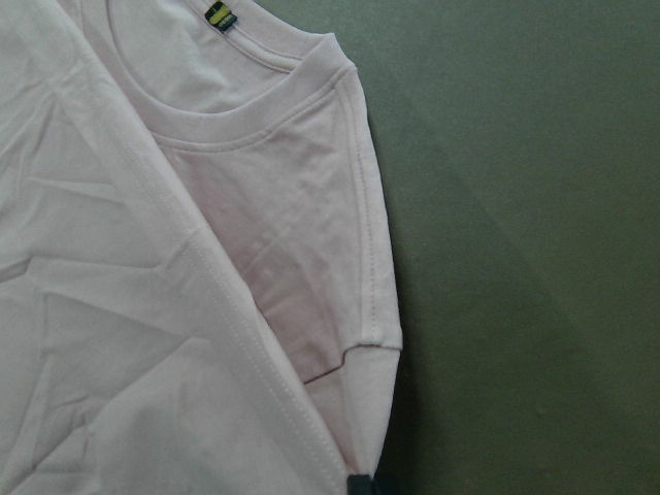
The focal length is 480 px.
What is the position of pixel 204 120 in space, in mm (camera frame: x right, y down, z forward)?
(-65, -65, 245)

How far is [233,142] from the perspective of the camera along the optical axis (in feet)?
0.788

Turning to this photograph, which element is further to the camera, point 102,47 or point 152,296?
point 102,47

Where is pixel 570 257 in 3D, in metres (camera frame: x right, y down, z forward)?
(0.101, 0.005, 0.202)

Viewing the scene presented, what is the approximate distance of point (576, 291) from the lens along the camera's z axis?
0.199 m

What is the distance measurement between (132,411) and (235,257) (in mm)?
87

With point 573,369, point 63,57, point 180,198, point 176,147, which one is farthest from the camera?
point 63,57

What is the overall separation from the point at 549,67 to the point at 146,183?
0.195 metres

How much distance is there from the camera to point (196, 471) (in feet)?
0.683

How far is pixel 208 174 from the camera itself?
0.789ft

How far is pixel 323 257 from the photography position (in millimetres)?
220

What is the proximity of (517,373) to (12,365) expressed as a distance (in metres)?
0.246

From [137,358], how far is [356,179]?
0.446 ft

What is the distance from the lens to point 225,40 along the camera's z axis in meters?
0.249

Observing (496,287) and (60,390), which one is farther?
(60,390)

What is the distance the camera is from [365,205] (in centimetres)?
21.7

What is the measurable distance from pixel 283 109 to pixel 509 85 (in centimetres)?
10.7

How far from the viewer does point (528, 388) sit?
19.8cm

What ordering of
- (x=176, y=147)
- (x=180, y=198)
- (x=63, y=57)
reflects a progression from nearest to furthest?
(x=180, y=198)
(x=176, y=147)
(x=63, y=57)

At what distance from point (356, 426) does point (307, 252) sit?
0.083 meters

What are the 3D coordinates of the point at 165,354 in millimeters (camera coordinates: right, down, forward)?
(-79, 51, 227)

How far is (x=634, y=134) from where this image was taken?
203 mm

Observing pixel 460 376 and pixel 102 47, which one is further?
pixel 102 47
